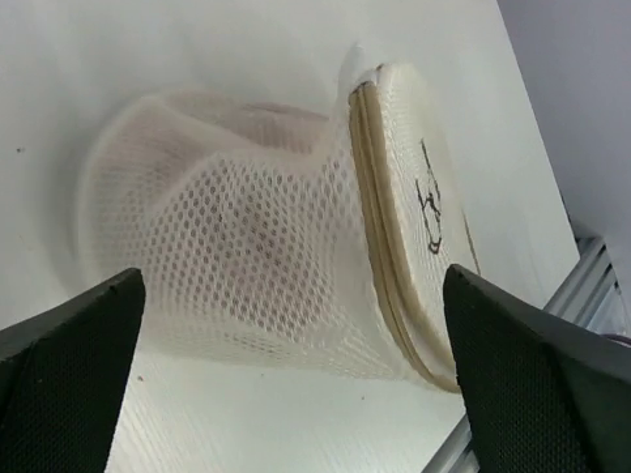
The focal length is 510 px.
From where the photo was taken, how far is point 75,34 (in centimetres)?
27.2

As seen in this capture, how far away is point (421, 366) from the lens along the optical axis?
198 mm

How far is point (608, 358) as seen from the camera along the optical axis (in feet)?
0.28

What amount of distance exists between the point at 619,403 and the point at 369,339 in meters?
0.13

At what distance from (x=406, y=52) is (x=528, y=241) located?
0.862ft

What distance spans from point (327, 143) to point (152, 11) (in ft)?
0.60

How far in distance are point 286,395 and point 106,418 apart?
238mm

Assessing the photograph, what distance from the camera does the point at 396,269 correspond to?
18.5cm

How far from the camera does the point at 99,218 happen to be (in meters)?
0.27

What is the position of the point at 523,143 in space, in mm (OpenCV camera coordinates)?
(244, -110, 607)

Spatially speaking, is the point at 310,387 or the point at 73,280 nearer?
the point at 73,280

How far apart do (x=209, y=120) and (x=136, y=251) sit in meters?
0.11

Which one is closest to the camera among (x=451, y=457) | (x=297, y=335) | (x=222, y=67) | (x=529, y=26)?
(x=297, y=335)

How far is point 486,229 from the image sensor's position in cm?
53.5

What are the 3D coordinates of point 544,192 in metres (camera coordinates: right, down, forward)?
(0.277, -0.053, 0.629)

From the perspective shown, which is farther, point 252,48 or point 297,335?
point 252,48

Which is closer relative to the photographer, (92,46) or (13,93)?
(13,93)

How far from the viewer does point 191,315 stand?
229 mm

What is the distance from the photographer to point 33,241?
25.2 cm

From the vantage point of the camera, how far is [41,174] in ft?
0.84

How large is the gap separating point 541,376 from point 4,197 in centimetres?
25.0

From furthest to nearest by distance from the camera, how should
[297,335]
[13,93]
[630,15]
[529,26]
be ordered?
[529,26] → [630,15] → [13,93] → [297,335]

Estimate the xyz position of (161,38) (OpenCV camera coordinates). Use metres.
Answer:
(-0.095, -0.122, 0.307)
